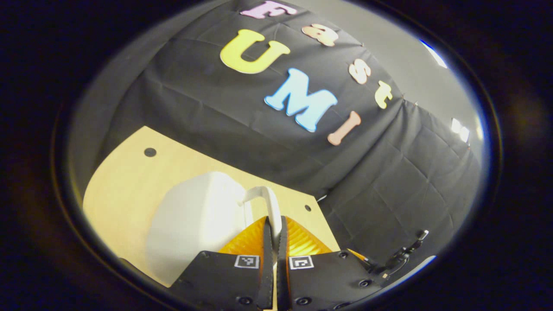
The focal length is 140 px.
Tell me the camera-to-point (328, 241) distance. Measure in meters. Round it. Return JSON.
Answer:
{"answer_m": 0.75}
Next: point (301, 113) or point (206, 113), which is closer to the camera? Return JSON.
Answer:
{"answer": "point (206, 113)"}
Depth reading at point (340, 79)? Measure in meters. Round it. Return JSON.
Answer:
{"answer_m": 0.78}
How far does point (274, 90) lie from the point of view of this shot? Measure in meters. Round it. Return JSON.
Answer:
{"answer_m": 0.76}
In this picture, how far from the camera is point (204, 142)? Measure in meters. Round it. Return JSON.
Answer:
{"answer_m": 0.81}
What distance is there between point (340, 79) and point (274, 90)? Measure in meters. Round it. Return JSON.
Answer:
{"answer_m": 0.52}
